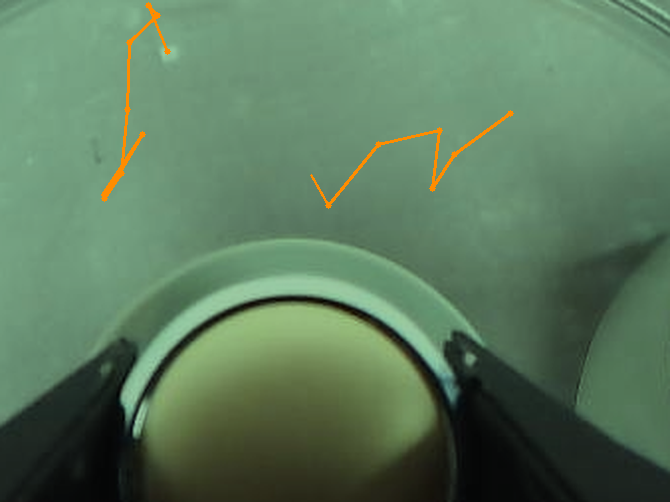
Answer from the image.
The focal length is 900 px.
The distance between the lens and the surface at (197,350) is 0.111 m.
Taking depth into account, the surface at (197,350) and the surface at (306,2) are 0.409 m apart.
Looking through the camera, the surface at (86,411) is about 0.105 m away.
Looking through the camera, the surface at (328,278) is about 0.115 m away.
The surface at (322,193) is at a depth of 0.446 m.
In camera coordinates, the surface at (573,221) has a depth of 0.437 m.
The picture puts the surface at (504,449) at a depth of 0.104 m.
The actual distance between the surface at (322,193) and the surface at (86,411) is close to 0.345 m.
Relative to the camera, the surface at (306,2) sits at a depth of 0.491 m.
